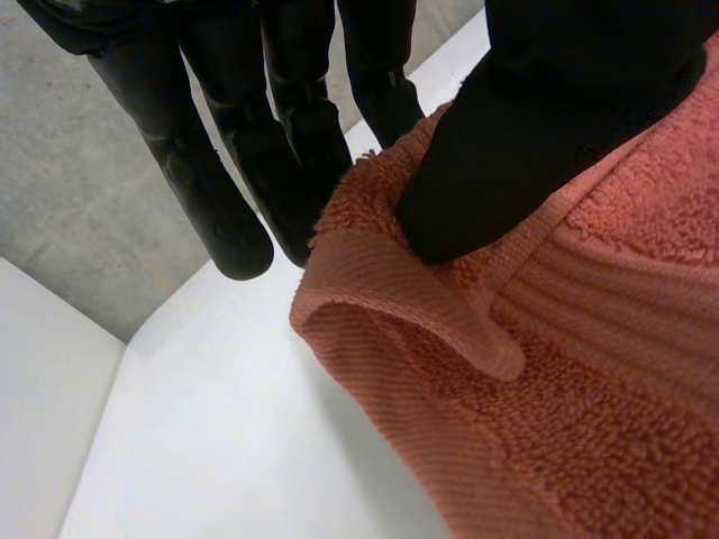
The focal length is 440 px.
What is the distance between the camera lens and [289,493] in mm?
228

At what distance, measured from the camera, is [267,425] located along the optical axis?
0.895 ft

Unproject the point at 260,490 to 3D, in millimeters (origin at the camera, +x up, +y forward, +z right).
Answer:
(-120, 242, -56)

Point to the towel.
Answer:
[585,372]

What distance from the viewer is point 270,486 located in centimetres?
24.0

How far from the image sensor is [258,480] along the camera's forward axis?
0.815 feet

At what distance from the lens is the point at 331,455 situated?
0.751ft

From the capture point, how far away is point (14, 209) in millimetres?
536

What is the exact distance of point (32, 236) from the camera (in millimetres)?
554

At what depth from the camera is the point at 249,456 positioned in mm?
265
